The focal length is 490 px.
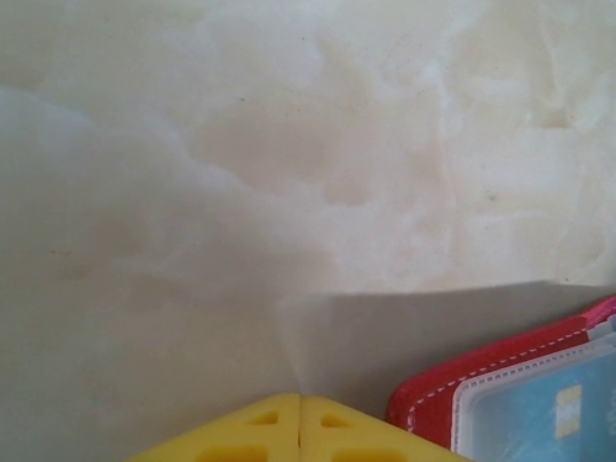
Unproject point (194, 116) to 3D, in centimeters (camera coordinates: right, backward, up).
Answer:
(-1.9, -8.1, 1.9)

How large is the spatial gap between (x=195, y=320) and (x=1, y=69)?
0.05m

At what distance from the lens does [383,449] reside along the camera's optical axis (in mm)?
71

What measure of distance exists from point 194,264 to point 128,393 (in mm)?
24

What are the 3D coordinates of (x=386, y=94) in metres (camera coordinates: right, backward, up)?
(0.015, -0.095, 0.026)

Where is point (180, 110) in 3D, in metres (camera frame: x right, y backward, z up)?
(-0.021, -0.080, 0.020)

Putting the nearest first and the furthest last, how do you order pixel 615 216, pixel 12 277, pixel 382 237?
pixel 12 277 < pixel 382 237 < pixel 615 216

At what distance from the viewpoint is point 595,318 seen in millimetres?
110

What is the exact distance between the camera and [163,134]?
0.08 metres

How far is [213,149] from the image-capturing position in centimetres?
8.2

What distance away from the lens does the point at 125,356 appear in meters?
0.08

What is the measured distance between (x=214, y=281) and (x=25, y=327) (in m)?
0.03

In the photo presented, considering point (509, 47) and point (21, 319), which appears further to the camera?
point (509, 47)

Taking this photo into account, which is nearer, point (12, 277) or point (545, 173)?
point (12, 277)

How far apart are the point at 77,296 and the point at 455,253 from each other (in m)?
0.07

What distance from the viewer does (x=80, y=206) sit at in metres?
0.07

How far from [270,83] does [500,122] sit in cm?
5.3

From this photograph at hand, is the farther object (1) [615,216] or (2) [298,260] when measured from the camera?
(1) [615,216]

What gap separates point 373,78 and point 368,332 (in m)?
0.05

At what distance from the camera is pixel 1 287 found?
0.234 ft

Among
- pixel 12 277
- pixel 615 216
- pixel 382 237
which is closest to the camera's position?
pixel 12 277

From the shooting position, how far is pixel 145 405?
0.267 feet

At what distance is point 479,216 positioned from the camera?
0.11 m
